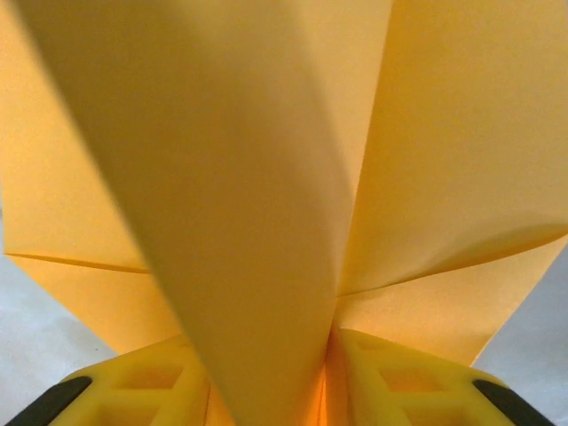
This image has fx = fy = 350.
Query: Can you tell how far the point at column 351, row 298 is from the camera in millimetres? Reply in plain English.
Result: Relative to the camera, the point at column 351, row 298 sits at a depth of 86 millimeters.
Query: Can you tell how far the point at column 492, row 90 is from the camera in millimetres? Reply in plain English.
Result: Relative to the camera, the point at column 492, row 90 sits at a depth of 67 millimeters.
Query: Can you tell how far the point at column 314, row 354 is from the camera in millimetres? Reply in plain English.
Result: Relative to the camera, the point at column 314, row 354 sits at a depth of 88 millimeters.
